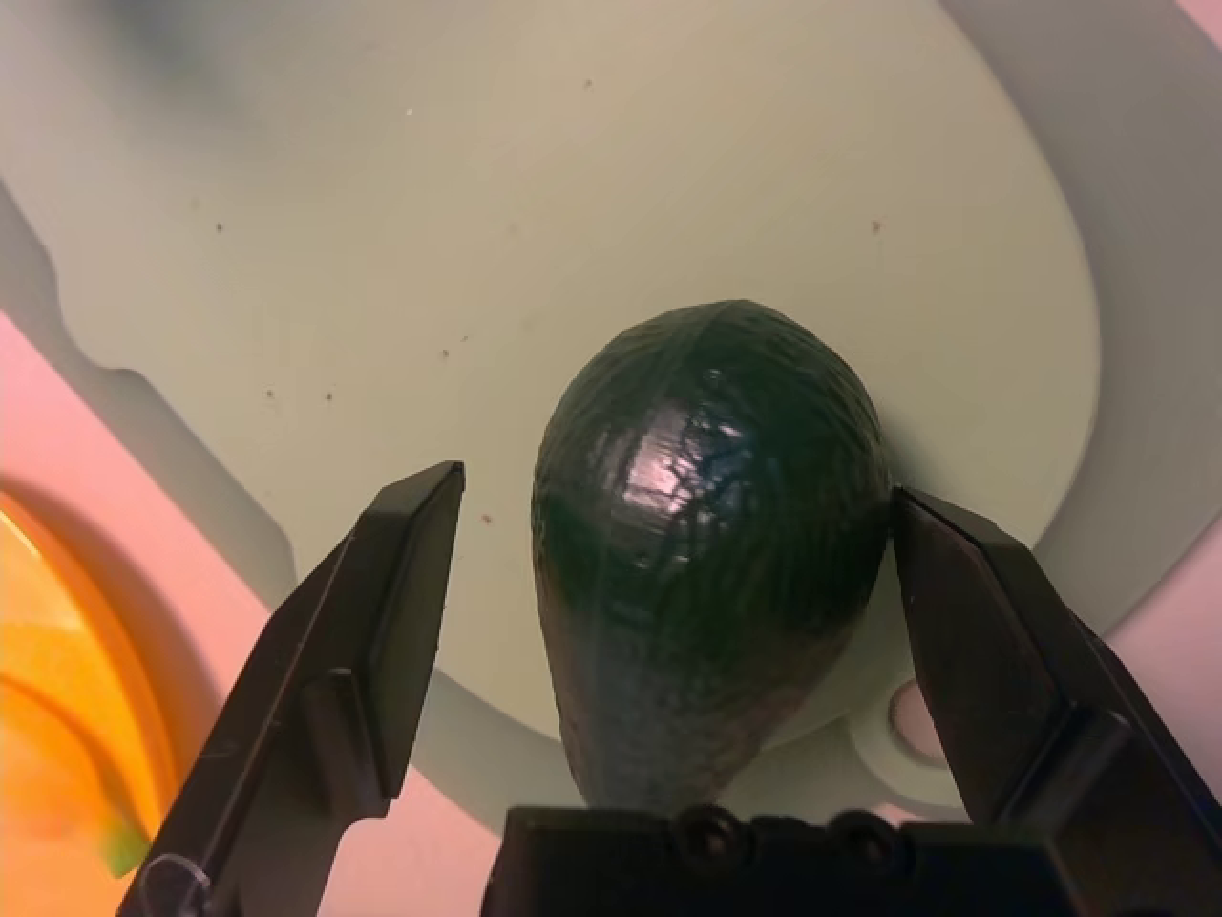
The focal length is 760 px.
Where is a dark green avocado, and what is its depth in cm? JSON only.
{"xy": [715, 482], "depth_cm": 9.6}
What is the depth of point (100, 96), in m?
0.20
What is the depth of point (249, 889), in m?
0.07
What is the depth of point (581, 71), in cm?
14.9
